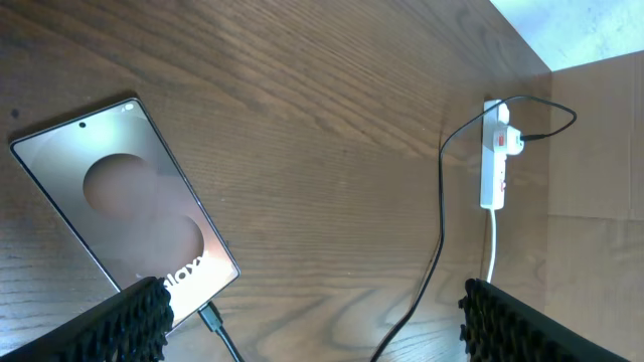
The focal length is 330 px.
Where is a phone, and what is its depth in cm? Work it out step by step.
Position in the image: (99, 164)
Edge pixels: (70, 119), (206, 300)
Size in pixels = √((206 - 70)² + (300 - 119)²) = 226 px
Real size ≈ 16.0 cm
Distance = focal length · real size / size in pixels = 330 · 16.0 / 226 = 23.4 cm
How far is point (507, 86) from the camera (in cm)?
71.9
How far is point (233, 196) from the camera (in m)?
0.288
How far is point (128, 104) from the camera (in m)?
0.223
